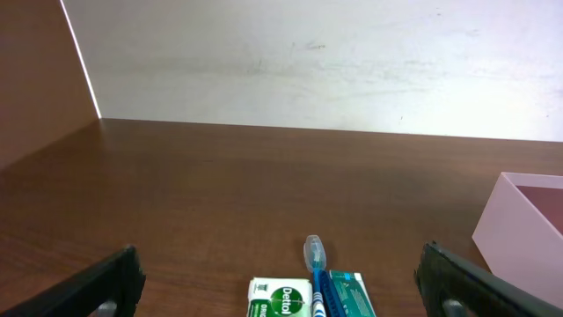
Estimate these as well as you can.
How far apart are the surface at (152, 199) and the plain white wall @ (307, 61) in real space, point to point, in cm? A rough figure will do.
38 centimeters.
Is the plain white wall @ (307, 61) nearer the camera than the surface at (152, 199), or is it the reverse?
The surface at (152, 199).
The surface at (115, 217): more than 15 centimeters from the lens or not? Write 1 for yes and 0 for no.
1
Which is at less depth: the surface at (356, 280) or the surface at (403, 154)?
The surface at (356, 280).
Need depth of the surface at (506, 145) from the camera. In cm, please. A rough figure will do.
55 centimeters.
